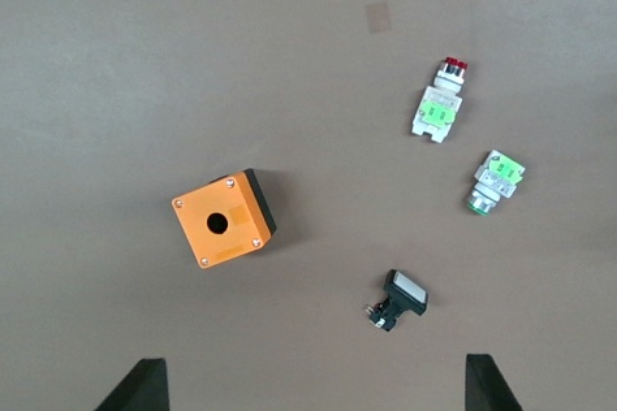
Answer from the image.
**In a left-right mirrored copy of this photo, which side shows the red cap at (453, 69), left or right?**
left

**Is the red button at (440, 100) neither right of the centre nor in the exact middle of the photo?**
no

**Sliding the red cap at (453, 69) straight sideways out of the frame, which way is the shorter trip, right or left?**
right

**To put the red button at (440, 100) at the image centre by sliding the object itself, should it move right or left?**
left

